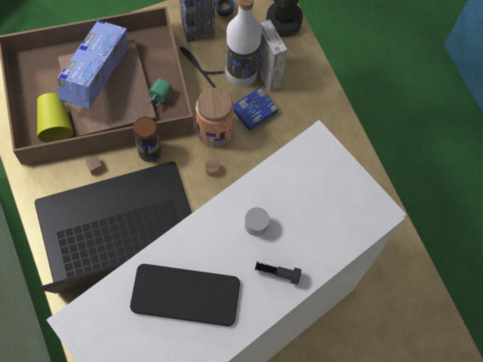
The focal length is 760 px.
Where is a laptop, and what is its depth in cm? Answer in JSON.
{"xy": [108, 223], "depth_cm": 166.3}
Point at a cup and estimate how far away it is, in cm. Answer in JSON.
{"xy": [52, 119], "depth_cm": 167.7}
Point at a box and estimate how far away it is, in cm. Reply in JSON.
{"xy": [92, 64], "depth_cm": 166.6}
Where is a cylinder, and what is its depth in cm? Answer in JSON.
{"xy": [212, 167], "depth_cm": 170.4}
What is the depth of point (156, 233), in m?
1.659
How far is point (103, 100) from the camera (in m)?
1.761
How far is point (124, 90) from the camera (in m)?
1.773
